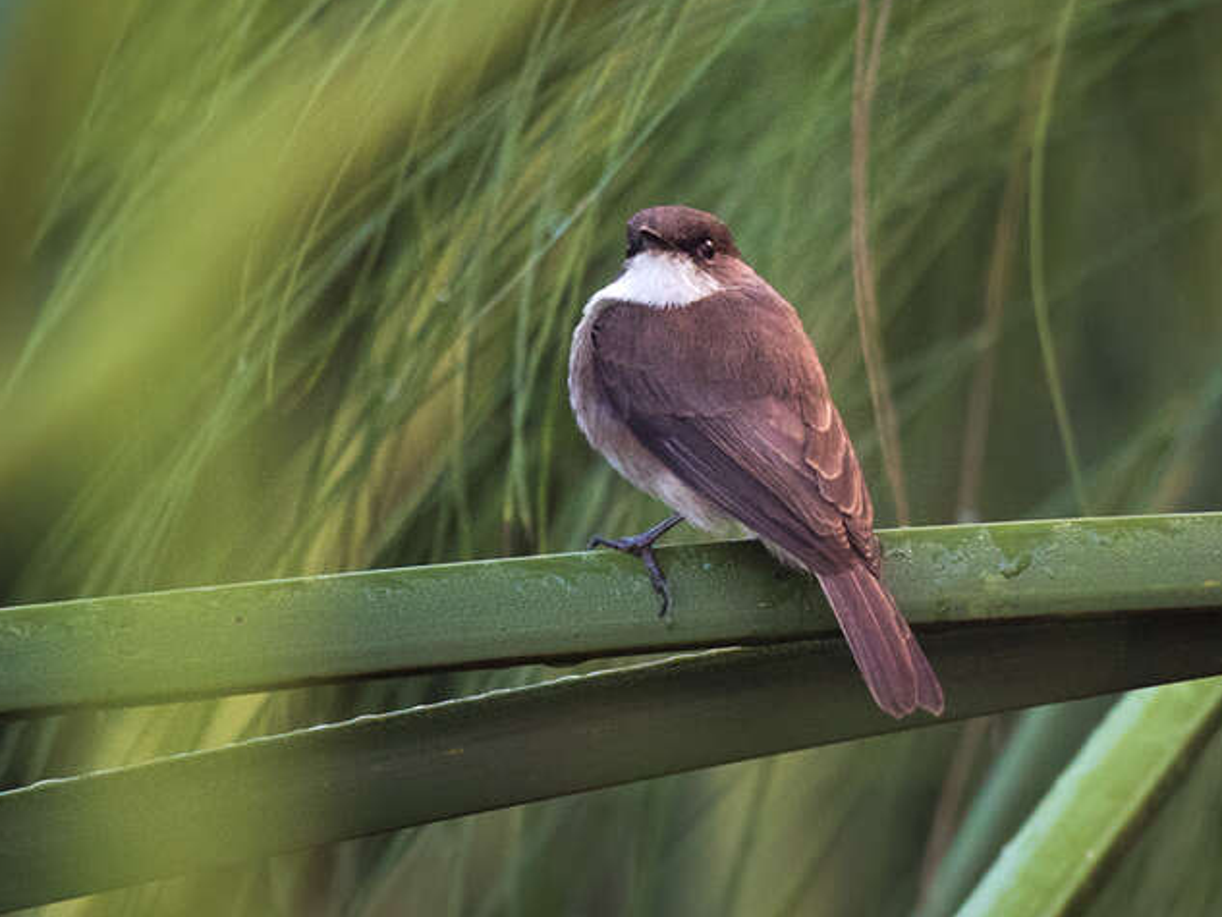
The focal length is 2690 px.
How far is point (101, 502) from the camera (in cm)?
40.1
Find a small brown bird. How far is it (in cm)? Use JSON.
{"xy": [736, 429], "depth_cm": 58.9}
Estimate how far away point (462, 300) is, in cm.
42.1
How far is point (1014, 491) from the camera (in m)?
0.597
